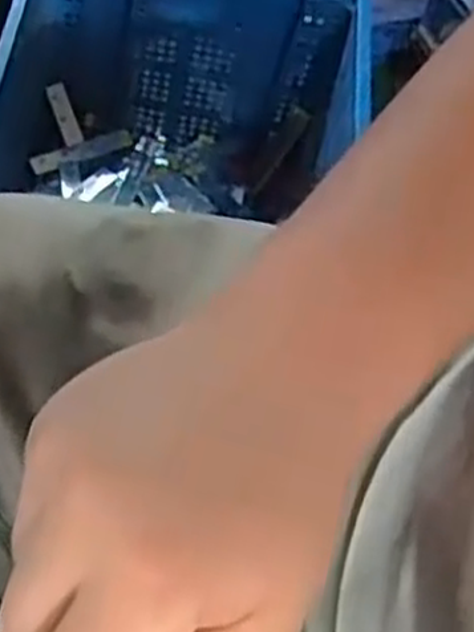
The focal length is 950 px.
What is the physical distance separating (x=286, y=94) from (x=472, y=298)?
98.8cm

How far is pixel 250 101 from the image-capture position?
1.27 metres

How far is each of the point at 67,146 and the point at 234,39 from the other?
0.27 m

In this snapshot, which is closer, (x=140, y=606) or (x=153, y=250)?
(x=140, y=606)

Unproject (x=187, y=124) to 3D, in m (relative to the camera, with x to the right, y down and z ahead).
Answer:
(-0.068, -0.268, 1.311)

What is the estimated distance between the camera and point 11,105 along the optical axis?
48.77 inches

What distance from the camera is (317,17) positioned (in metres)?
1.16

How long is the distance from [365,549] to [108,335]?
0.18 m

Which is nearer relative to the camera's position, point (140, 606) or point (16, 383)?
point (140, 606)

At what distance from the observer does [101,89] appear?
4.206 ft

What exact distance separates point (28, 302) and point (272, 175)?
843mm

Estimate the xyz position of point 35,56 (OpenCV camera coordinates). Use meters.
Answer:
(-0.269, -0.349, 1.229)

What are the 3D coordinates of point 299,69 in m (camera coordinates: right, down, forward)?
(0.081, -0.319, 1.226)

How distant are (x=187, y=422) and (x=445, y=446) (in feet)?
0.45

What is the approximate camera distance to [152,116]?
131.5 centimetres

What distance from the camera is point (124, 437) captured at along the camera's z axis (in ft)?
0.82

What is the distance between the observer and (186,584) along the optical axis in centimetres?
23.3

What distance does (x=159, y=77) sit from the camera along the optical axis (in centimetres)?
125.9

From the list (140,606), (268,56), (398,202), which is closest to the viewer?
(140,606)

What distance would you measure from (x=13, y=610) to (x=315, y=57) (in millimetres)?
1048

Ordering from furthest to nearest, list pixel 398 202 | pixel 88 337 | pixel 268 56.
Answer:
pixel 268 56 → pixel 88 337 → pixel 398 202

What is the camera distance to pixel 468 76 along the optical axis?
350 mm
